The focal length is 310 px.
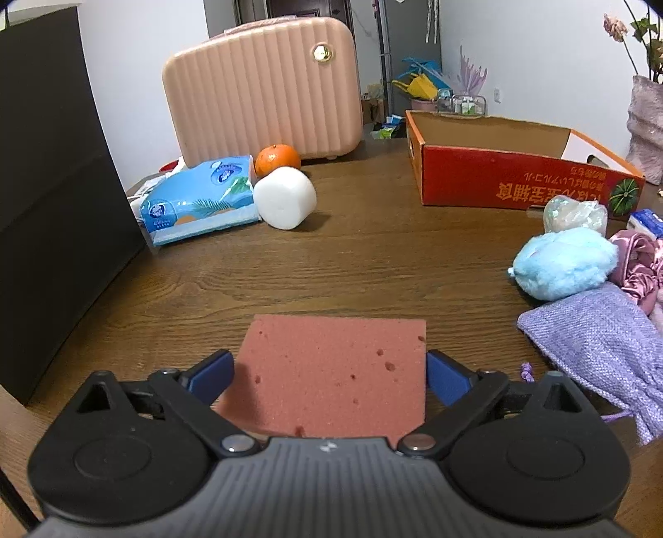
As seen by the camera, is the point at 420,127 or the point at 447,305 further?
the point at 420,127

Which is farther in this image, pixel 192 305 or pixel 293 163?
pixel 293 163

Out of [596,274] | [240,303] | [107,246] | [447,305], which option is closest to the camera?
[596,274]

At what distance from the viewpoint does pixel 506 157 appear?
0.27 meters

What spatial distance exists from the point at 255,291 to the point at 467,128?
0.44m

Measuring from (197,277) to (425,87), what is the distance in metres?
2.58

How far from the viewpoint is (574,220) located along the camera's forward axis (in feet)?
0.66

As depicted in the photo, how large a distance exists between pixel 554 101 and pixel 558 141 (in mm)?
927

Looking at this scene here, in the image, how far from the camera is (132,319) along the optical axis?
237mm

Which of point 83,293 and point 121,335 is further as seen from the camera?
point 83,293

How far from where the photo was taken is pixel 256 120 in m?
0.42

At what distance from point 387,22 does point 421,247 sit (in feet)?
9.56

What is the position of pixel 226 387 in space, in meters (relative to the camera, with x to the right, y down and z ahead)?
(-0.047, 0.050, 0.129)

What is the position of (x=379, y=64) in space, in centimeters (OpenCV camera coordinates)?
(72.1, -309.3, 369.7)

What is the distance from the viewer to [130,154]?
2461 millimetres

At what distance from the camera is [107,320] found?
0.24 metres

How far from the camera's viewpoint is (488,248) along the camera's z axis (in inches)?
10.14

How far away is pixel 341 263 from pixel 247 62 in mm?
339

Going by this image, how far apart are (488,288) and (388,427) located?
153 millimetres

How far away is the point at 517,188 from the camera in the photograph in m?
0.29

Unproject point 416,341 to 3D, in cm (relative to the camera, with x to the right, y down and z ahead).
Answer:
(4.2, 3.1, 14.5)

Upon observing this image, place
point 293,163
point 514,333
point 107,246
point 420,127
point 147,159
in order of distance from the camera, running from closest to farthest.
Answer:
point 514,333, point 107,246, point 293,163, point 420,127, point 147,159

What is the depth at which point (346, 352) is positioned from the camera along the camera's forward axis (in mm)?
144
